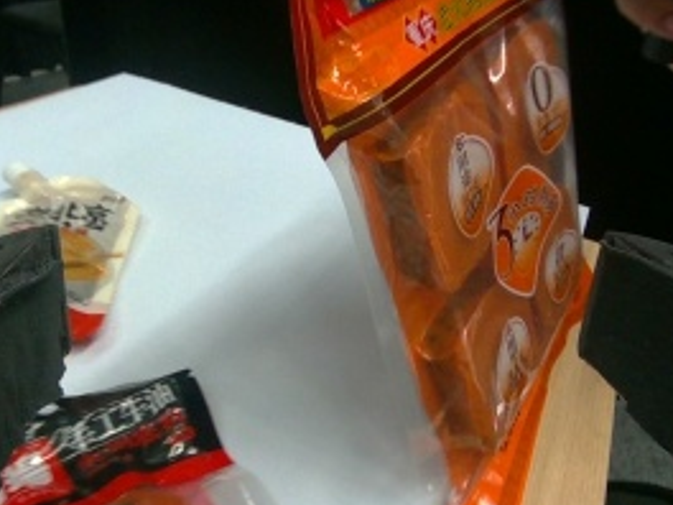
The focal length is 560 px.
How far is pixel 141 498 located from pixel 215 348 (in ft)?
0.33

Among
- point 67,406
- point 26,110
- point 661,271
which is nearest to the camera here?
point 661,271

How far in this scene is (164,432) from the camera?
0.721 ft

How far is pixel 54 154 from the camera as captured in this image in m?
0.43

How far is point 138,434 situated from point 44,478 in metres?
0.04

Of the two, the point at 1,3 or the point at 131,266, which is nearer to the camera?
the point at 131,266

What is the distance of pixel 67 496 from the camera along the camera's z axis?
0.19 metres

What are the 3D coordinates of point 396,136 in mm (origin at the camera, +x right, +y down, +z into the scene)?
(17, -34, 165)

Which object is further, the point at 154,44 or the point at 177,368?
the point at 154,44

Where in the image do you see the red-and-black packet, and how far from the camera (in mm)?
(103,462), 204 mm

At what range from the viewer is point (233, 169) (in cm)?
45.0

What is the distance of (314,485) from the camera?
0.23 meters

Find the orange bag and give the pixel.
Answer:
(457, 218)

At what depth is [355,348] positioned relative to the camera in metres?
0.30

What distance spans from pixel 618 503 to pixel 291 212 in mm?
255

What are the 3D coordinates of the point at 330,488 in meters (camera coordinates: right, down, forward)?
(-0.003, 0.095, 0.227)

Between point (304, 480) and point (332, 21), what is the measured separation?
0.17 metres

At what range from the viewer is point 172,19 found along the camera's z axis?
4.313 feet

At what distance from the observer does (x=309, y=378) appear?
274 mm
